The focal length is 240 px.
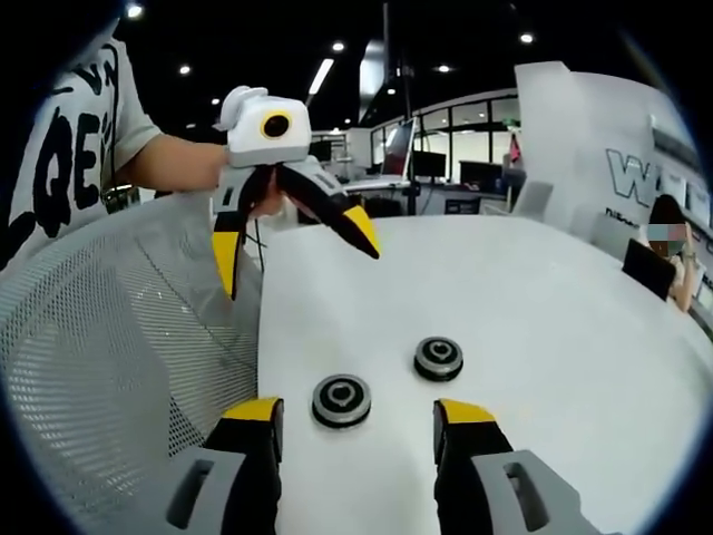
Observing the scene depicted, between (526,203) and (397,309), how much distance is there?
1.720 m

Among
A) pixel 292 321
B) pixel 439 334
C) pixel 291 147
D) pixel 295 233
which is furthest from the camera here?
pixel 295 233

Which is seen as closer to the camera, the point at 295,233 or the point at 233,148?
the point at 233,148

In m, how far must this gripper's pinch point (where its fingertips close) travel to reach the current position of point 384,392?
0.057

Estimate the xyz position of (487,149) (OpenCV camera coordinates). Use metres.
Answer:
(1.894, -1.965, 2.708)

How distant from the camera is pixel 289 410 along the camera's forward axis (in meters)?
0.156

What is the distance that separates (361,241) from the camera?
0.186 meters

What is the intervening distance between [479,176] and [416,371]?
312.5cm

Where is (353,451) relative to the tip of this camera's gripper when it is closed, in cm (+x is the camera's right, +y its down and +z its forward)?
(-0.8, 5.0, 0.2)

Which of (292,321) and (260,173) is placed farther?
(292,321)

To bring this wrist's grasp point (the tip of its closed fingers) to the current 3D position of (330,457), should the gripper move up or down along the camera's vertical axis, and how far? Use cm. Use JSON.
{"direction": "down", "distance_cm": 5.3}

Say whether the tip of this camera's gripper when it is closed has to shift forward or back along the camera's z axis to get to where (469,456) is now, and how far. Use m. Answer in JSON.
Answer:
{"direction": "back", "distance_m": 0.070}

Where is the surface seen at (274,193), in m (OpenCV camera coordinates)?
(-0.090, -0.095, 0.227)

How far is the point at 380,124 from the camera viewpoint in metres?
3.933

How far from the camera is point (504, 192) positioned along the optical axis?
1977 mm

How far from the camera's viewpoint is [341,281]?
34.7 centimetres

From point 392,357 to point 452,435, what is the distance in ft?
0.458

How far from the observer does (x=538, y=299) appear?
0.288 metres

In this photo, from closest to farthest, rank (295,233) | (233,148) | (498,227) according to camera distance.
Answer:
(233,148), (295,233), (498,227)

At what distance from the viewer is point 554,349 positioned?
19.2cm

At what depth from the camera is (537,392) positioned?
0.492ft

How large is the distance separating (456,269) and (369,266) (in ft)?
0.494

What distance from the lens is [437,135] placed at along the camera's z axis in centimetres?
347.7

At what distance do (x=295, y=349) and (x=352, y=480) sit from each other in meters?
0.138

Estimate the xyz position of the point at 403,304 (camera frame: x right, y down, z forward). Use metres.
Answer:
(0.055, 0.027, 0.287)

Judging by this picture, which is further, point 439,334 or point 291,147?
point 439,334

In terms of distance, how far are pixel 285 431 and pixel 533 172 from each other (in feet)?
9.123
